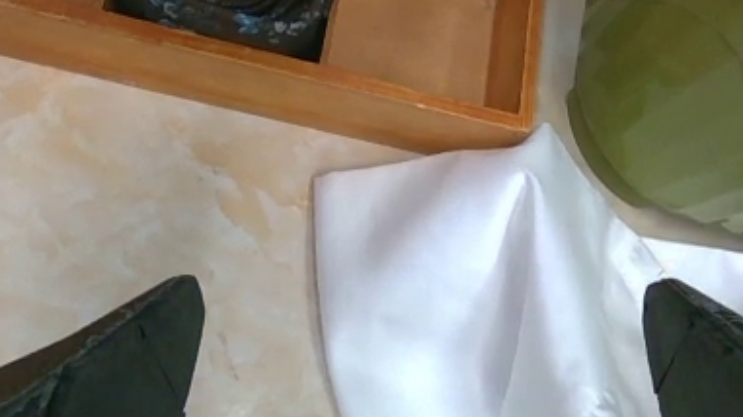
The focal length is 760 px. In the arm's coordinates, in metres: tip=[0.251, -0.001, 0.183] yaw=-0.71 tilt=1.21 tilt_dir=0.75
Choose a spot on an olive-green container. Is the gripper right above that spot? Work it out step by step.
Olive-green container: at (732, 104)
Where the gripper would land: (308, 381)
Error right in the image ≈ 0.126 m
Error up in the image ≈ 0.088 m
Image right, in the arm's axes = (cos(yaw), sin(yaw)) = (cos(-0.71), sin(-0.71)) = (0.758, -0.652)
Image up, in the arm's axes = (-sin(yaw), cos(yaw)) = (0.652, 0.758)
Move = error right × image right + error up × image up = 0.126 × (0.758, -0.652) + 0.088 × (0.652, 0.758) = (0.153, -0.015) m
Target = tip + move = (0.251, -0.001) + (0.153, -0.015) = (0.404, -0.016) m
Distance to move = √(0.153² + (-0.015)²) = 0.154 m
Lined up (within 0.02 m)? 0.154 ≥ 0.02, so no
